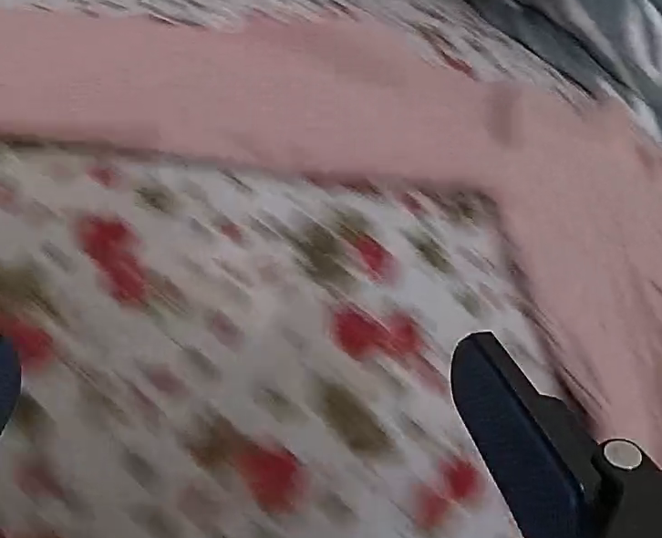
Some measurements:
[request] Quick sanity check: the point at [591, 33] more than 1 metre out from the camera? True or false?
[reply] False.
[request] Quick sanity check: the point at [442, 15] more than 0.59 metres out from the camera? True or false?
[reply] False.
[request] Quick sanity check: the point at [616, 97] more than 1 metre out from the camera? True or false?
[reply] False.
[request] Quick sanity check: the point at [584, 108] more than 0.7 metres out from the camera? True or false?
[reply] False.
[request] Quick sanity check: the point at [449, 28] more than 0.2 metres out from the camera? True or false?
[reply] True.
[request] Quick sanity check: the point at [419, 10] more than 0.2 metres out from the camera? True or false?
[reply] True.
